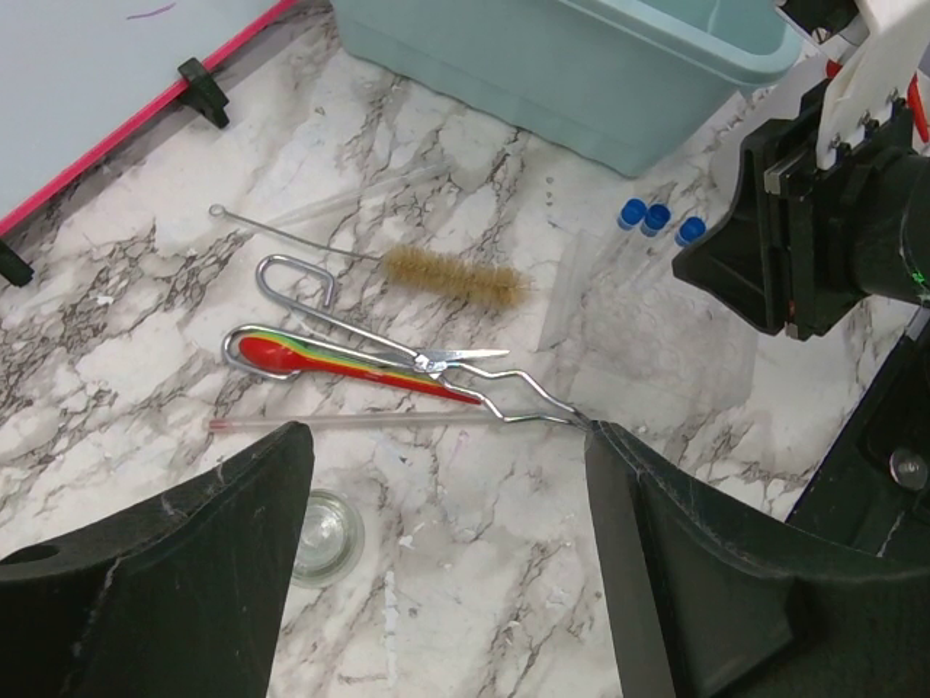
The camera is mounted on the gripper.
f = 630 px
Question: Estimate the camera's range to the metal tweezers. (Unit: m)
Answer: 0.382 metres

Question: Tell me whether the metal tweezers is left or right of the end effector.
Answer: Left

